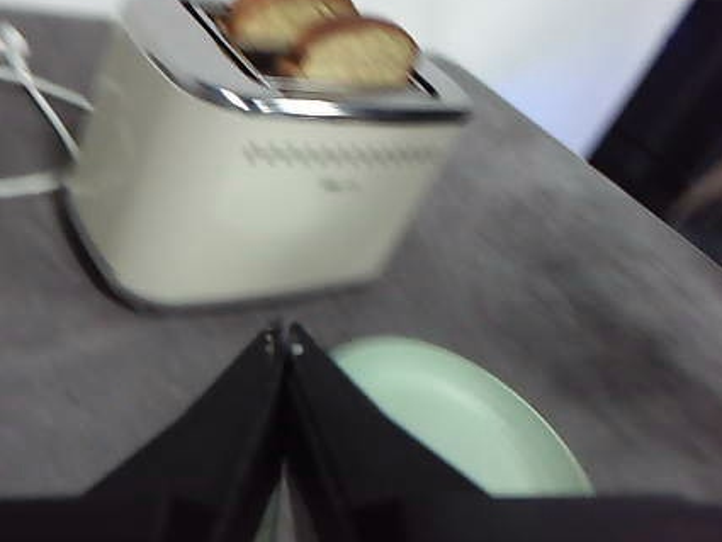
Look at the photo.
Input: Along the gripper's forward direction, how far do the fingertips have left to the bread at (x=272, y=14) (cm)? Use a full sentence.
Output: Looking down the gripper's axis, the fingertips are behind the bread at (x=272, y=14) by 38.5 cm.
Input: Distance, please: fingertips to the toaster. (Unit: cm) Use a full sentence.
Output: From the fingertips, the distance to the toaster comes to 32.4 cm.
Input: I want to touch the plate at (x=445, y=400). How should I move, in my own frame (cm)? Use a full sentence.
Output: My fingers reach the plate once I move 11.6 cm to the right, 25.8 cm down and 34.7 cm forward.
